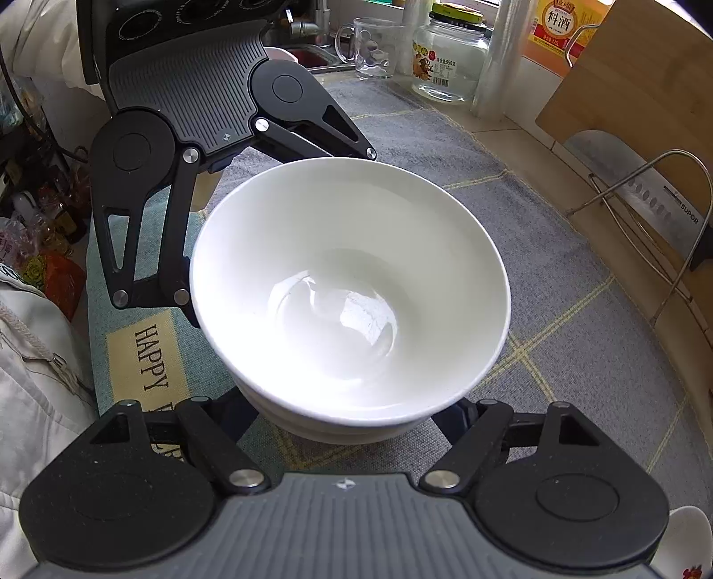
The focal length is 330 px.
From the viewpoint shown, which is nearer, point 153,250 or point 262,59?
point 262,59

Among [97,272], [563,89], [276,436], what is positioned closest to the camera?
[276,436]

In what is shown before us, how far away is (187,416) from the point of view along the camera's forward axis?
0.079 metres

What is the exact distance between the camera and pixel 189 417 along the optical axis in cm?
7.8

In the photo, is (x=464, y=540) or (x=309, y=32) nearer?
(x=464, y=540)

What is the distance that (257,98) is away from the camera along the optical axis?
0.139 meters

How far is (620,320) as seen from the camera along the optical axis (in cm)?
21.5

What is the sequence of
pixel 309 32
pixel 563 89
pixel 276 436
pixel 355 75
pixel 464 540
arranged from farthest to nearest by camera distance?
pixel 309 32 > pixel 355 75 > pixel 563 89 > pixel 276 436 > pixel 464 540

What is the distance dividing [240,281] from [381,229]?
6.4cm

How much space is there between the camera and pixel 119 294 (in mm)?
118

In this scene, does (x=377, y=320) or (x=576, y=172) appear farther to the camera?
(x=576, y=172)

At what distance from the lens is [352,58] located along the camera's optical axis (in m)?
0.429

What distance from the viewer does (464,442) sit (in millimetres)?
70

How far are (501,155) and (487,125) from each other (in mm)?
81

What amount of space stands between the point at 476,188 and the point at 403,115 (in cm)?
14.9

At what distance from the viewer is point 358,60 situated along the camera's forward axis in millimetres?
410

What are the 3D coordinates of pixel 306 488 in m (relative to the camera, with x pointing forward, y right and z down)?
(0.053, -0.007, 0.033)

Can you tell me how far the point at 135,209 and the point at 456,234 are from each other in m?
0.133

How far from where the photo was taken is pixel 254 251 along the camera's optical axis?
0.122m

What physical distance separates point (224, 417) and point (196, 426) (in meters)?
0.027

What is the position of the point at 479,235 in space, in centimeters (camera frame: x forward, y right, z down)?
(11.6, 5.1, -2.6)

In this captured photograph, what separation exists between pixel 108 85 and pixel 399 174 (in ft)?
0.454

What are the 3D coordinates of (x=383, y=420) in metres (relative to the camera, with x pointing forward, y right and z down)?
(0.076, 0.009, 0.027)
